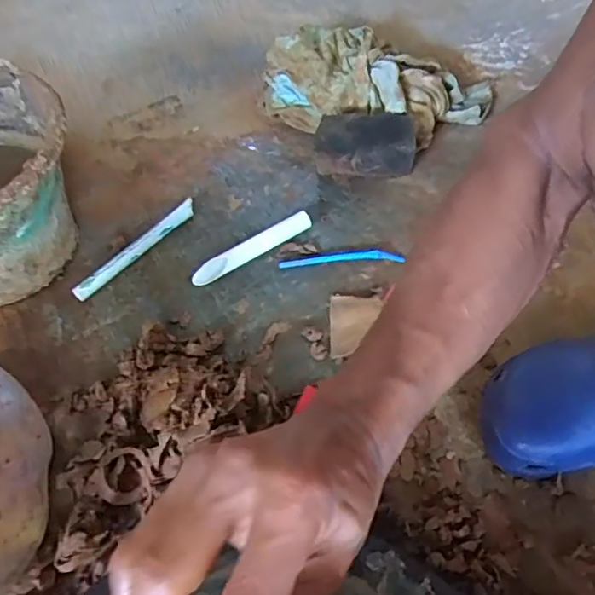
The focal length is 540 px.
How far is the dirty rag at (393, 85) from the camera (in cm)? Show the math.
Opposite edges: (265, 68), (492, 104)
Real size ≈ 31.7 cm
Size in the image = √((492 - 265)² + (104 - 68)²) = 230 px
Distance from the camera = focal length · real size / size in the image = 540 · 31.7 / 230 = 74.4 cm
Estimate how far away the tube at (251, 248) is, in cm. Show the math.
Opposite edges: (191, 281), (310, 217)
Real size ≈ 15.6 cm
Size in the image = √((310 - 191)² + (281 - 217)²) = 135 px
Distance from the camera = focal length · real size / size in the image = 540 · 15.6 / 135 = 62.4 cm
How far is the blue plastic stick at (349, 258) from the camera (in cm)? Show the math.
Opposite edges: (279, 263), (404, 256)
Real size ≈ 14.0 cm
Size in the image = √((404 - 279)² + (263 - 256)²) = 125 px
Distance from the camera = focal length · real size / size in the image = 540 · 14.0 / 125 = 60.5 cm
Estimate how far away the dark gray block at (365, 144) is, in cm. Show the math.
Opposite edges: (313, 144), (415, 144)
Real size ≈ 13.0 cm
Size in the image = 415 - 313 = 102 px
Distance from the camera = focal length · real size / size in the image = 540 · 13.0 / 102 = 68.8 cm
